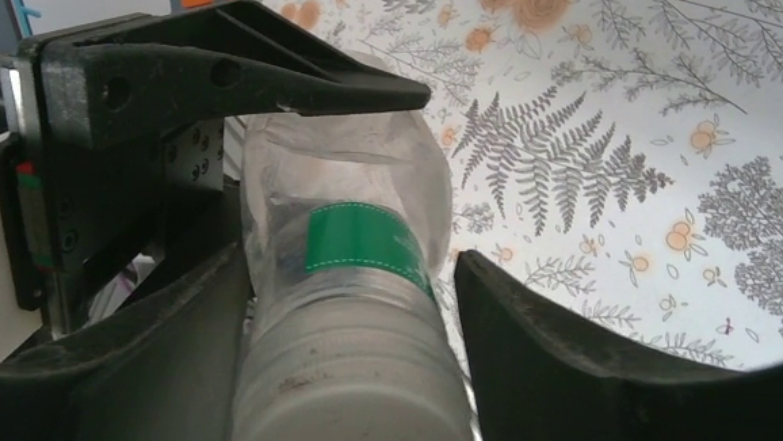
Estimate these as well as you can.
Find: distance between gripper tips and the green label at <350, 232>. Measure in centimeters.
Answer: 4.0 cm
